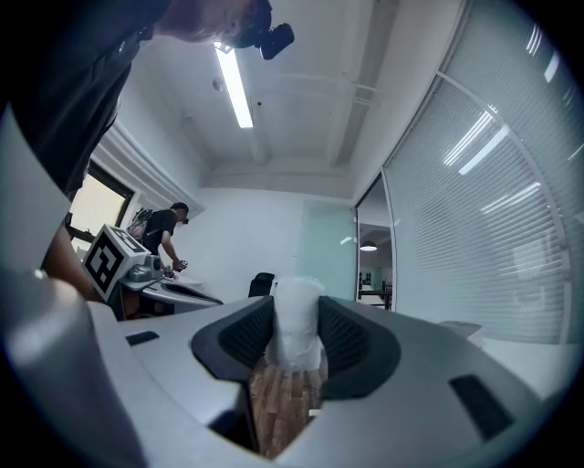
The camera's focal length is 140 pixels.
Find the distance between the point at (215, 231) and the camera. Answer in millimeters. around 1984 millimeters
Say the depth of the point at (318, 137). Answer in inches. around 78.3 inches
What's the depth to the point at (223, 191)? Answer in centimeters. around 221.7 centimeters
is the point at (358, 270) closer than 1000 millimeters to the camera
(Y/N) N
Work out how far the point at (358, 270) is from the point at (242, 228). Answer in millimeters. around 1754 millimeters
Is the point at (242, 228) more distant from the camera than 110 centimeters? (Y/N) Y
